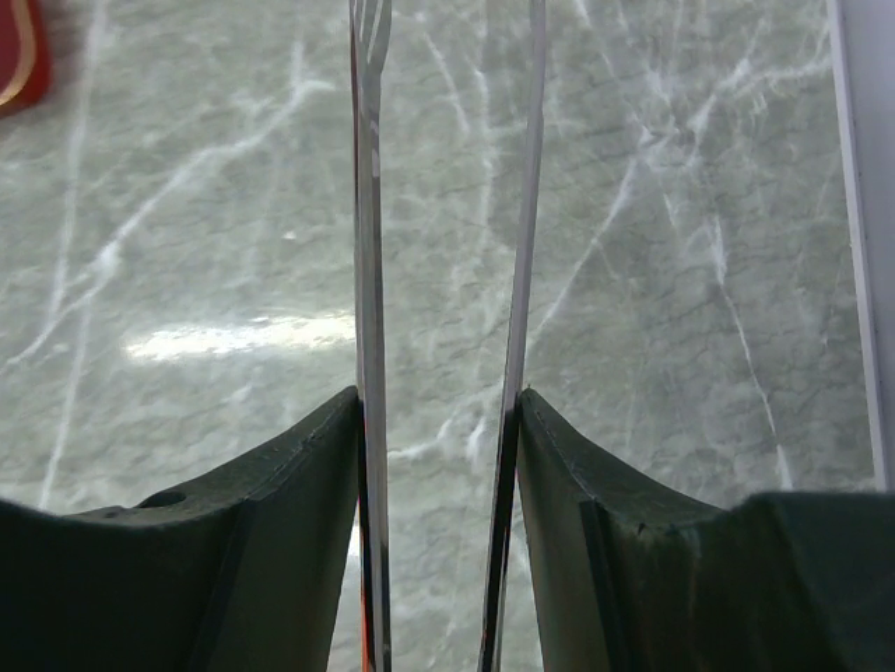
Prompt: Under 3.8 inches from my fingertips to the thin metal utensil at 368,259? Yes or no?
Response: no

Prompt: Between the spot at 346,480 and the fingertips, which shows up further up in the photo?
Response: the fingertips

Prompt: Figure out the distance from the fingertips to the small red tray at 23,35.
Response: about 11.8 inches

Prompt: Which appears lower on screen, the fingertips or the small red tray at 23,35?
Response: the fingertips

